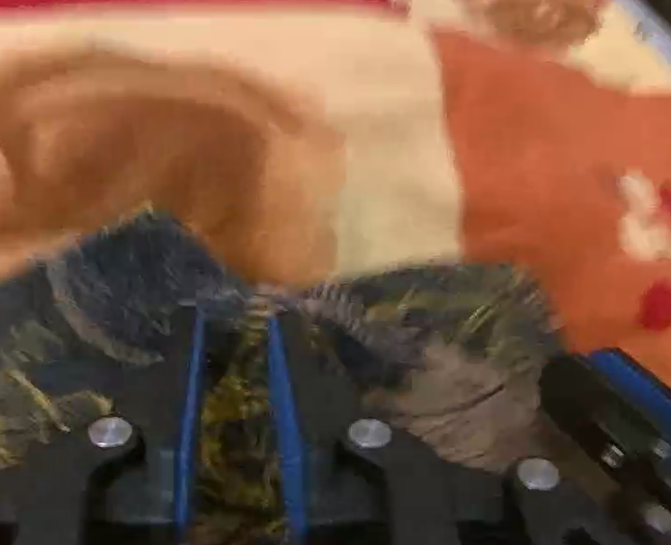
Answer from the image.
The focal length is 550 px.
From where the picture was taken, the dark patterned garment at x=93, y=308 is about 11.7 centimeters away.
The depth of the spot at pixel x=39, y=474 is 6.4 centimeters.
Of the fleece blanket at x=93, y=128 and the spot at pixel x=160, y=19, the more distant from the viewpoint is the spot at pixel x=160, y=19.
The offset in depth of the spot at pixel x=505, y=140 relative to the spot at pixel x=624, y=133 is -8.6 centimeters.
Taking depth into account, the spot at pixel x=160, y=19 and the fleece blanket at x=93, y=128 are 6.5 centimeters apart.
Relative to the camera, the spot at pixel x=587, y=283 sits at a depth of 23.9 centimeters.
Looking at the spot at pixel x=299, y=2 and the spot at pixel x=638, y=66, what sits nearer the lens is the spot at pixel x=299, y=2.
